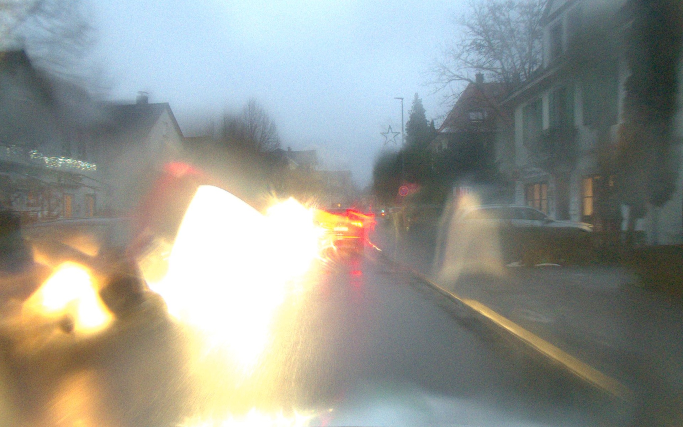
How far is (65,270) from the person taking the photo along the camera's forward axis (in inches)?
264

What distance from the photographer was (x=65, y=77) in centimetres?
1204

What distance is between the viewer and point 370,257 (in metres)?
18.7

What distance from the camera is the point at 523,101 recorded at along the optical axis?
2638 cm

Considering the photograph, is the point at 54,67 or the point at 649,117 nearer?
the point at 54,67

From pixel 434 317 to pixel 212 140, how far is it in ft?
138

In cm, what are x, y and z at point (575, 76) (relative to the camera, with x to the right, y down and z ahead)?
(827, -462, 2086)

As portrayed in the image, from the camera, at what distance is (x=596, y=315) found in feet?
25.1

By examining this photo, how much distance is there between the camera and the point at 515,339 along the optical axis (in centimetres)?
726

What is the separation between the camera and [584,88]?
20.1m

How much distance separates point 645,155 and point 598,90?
21.4 feet

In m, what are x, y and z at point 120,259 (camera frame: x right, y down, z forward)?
(-2.99, 0.63, 7.59)

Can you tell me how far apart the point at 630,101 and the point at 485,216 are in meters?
5.71

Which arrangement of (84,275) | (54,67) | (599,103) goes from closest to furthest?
(84,275), (54,67), (599,103)

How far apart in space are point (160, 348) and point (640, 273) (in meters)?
7.57

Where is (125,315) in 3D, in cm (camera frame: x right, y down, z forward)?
(-285, 128, 738)

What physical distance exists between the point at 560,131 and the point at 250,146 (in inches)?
1189

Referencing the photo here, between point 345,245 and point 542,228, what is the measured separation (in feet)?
22.8

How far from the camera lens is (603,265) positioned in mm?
13858

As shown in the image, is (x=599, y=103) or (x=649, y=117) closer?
(x=649, y=117)

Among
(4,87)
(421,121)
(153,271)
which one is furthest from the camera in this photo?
(421,121)

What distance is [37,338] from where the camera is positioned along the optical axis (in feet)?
21.2

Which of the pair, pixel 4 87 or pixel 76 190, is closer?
pixel 4 87
